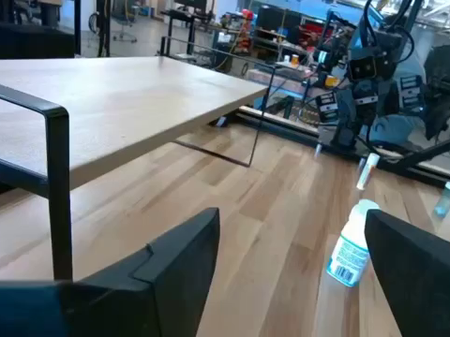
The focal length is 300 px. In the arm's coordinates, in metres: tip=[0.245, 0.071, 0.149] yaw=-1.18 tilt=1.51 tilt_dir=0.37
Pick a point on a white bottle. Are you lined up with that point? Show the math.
White bottle: at (349, 258)
Where the gripper would land if lowered vertically: below the image
Error right in the image ≈ 0.109 m
Error up in the image ≈ 0.171 m
Image right, in the arm's axes = (cos(yaw), sin(yaw)) = (cos(-1.18), sin(-1.18)) = (0.381, -0.925)
Image up, in the arm's axes = (-sin(yaw), cos(yaw)) = (0.925, 0.381)
Move = error right × image right + error up × image up = 0.109 × (0.381, -0.925) + 0.171 × (0.925, 0.381) = (0.200, -0.036) m
Goal = tip + move = (0.245, 0.071) + (0.200, -0.036) = (0.445, 0.035) m
Distance to move = √(0.200² + (-0.036)²) = 0.203 m
Lined up (within 0.02 m)? 0.203 ≥ 0.02, so no
